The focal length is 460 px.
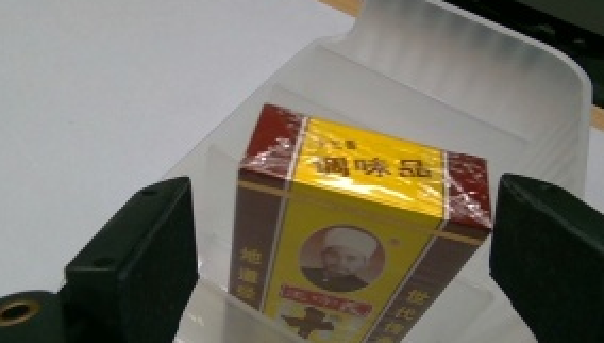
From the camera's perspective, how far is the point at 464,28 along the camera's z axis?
0.829 ft

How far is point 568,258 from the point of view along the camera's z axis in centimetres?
7.4

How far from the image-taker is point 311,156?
0.353 feet

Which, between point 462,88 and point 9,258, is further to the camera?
point 462,88

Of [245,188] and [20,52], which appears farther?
[20,52]

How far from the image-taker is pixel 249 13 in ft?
1.256

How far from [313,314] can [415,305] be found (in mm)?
33

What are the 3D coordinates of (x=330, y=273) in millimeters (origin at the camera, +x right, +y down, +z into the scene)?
(8, 28, 128)

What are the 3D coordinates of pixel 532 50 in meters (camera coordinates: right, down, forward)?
(0.122, -0.064, 0.243)

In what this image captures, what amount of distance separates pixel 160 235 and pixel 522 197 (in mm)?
66

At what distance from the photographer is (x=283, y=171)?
10.4 cm

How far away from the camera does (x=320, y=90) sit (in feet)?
0.842

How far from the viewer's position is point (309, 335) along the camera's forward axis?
6.24 inches

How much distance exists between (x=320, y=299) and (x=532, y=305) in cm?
6.8

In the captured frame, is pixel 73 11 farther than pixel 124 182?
Yes

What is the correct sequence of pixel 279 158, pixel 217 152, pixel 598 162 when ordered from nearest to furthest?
pixel 279 158, pixel 217 152, pixel 598 162

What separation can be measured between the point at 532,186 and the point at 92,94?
270mm

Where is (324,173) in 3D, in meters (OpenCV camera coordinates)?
(0.005, 0.001, 0.105)

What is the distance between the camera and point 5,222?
8.72 inches

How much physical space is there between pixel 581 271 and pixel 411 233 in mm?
41

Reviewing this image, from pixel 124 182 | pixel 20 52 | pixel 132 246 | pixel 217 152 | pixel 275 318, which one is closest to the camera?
pixel 132 246

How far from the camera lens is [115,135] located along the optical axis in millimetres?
270

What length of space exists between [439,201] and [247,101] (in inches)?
5.40
